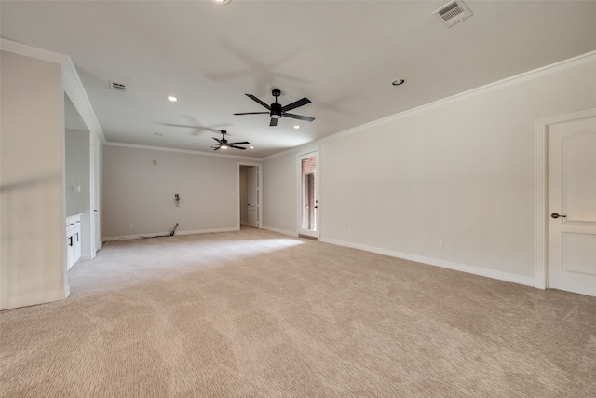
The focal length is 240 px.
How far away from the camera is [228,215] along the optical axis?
8500mm

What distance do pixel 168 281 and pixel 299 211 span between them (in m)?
4.37

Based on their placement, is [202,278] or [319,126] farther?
[319,126]

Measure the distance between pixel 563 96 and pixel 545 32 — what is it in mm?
1020

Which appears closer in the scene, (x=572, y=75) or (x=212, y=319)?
(x=212, y=319)

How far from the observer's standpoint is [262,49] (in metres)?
2.56

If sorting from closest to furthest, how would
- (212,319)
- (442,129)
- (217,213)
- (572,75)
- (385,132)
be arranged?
(212,319) → (572,75) → (442,129) → (385,132) → (217,213)

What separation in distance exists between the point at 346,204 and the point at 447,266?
2.39 meters

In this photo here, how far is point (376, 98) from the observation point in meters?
3.79

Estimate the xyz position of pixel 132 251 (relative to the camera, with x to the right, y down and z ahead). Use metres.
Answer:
(-3.60, 1.14, 5.18)

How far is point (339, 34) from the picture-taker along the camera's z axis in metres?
2.34

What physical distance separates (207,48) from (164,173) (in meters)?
5.86

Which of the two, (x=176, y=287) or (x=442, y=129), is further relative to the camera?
(x=442, y=129)

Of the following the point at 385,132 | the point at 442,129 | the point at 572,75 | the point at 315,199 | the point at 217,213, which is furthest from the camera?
the point at 217,213

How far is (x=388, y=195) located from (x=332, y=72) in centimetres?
268

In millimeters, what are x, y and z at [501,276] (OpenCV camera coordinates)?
(2799, 1063, 3266)

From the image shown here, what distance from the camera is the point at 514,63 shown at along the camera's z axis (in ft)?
9.36

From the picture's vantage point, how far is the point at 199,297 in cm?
275

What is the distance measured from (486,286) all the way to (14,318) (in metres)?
5.16

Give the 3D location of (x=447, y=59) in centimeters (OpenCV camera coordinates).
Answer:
(173, -161, 274)

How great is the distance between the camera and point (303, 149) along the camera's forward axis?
7.00m

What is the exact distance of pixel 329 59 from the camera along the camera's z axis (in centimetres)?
273

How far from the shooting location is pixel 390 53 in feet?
8.63
